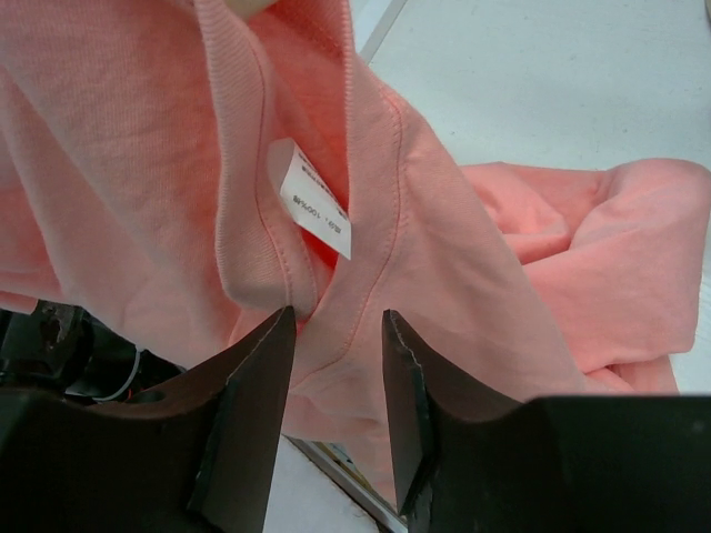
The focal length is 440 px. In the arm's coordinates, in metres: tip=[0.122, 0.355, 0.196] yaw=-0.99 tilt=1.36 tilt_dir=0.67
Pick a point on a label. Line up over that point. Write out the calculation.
Label: pixel (309, 200)
Where the gripper would land: (337, 321)
Offset right in the picture ~ 0.010 m, after correcting for the viewing angle (in raw pixels, the point is left of the landing spot)
Offset up in the picture ~ 0.019 m
Picture right, in the arm's axes = (cos(yaw), sin(yaw)) = (cos(-0.99), sin(-0.99)) = (0.549, -0.836)
Picture up, in the arm's axes = (-sin(yaw), cos(yaw)) = (0.836, 0.549)
Move = offset right * picture right + offset up * picture up = 0.010 * (0.549, -0.836) + 0.019 * (0.836, 0.549) = (0.021, 0.002) m
Target = tip + move = (0.122, 0.355) + (0.021, 0.002) = (0.143, 0.357) m
Distance to move = sqrt(0.021**2 + 0.002**2) = 0.021 m
Lined up already (within 0.02 m)? 0.021 >= 0.02, so no
